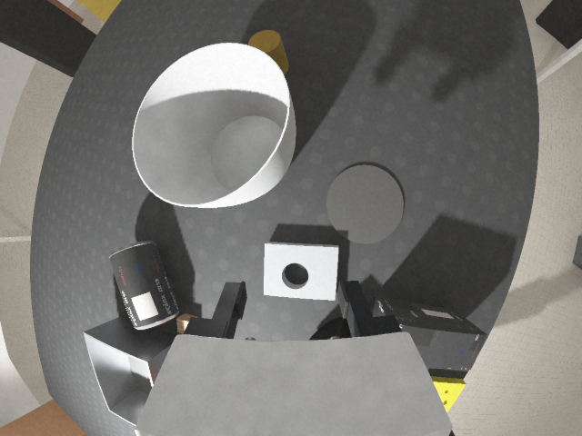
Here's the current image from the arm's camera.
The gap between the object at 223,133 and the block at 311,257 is 5 cm.
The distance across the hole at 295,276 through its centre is 3 cm.
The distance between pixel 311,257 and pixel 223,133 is 20 cm.
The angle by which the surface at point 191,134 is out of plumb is 12°.
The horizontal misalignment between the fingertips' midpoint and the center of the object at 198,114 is 15 cm.
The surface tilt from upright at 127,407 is 0°.
